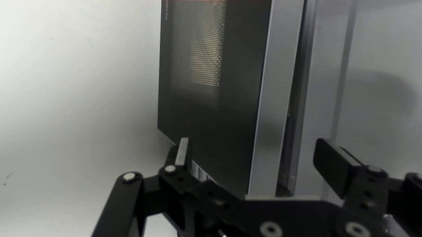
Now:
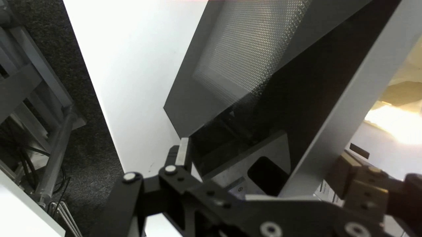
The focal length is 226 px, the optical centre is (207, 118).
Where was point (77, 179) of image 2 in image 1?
out of view
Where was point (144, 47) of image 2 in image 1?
[11, 24]
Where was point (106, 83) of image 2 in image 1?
out of view
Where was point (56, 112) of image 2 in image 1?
out of view
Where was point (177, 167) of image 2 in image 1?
on the gripper
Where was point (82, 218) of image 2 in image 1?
out of view
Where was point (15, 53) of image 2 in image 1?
out of view
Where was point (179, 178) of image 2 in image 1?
on the gripper
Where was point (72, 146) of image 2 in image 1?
out of view
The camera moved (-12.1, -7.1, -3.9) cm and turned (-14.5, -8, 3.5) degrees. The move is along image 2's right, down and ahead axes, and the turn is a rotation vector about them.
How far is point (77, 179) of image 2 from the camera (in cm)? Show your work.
Same point in image 1: out of view, so can't triangulate
Depth by eye: about 133.6 cm
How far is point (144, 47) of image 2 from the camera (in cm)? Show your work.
Same point in image 1: (11, 24)
Lens distortion: small
With the camera's turn undone = (11, 24) rotated by (14.5, 8, -3.5) degrees = (32, -24)
Shift in x = 32 - 144 = -112 px
Pixels from centre = 32 - 207 = -175 px
Depth = (focal length * move right - pixels from centre * move ahead) / shift = (226 * (-12.1) - (-175) * (-3.9)) / (-112) = (-2734.6 - 682.5) / (-112) = -3417.1 / (-112) = 30.5 cm
